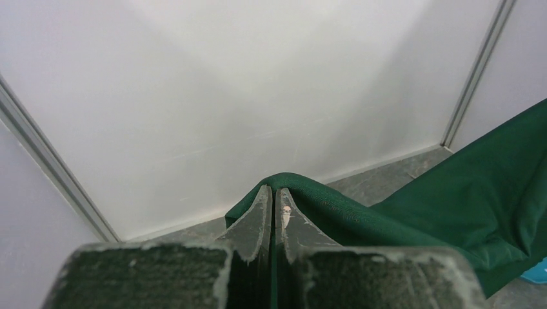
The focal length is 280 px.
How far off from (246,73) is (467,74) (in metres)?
0.753

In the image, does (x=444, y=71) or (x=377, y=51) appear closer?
(x=377, y=51)

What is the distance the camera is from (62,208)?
600 millimetres

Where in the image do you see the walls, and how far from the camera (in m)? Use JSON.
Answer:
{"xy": [258, 77], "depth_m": 0.659}

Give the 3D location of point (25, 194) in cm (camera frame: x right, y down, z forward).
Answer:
(-45.6, 7.1, 49.9)

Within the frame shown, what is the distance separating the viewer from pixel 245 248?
72 millimetres

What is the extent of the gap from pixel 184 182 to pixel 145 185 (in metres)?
0.097

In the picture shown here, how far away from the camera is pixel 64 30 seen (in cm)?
47.6

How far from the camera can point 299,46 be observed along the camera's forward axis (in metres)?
0.649

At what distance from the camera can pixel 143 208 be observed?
0.765m

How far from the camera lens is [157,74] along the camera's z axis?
57.3cm

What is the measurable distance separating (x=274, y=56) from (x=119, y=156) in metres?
0.430

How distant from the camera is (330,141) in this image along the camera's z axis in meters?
0.869

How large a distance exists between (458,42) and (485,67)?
0.151m

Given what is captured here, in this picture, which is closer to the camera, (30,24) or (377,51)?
(30,24)

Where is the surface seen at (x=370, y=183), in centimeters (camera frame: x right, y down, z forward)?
(30.7, 9.4, 92.3)

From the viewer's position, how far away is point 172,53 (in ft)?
1.841

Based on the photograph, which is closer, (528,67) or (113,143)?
(113,143)
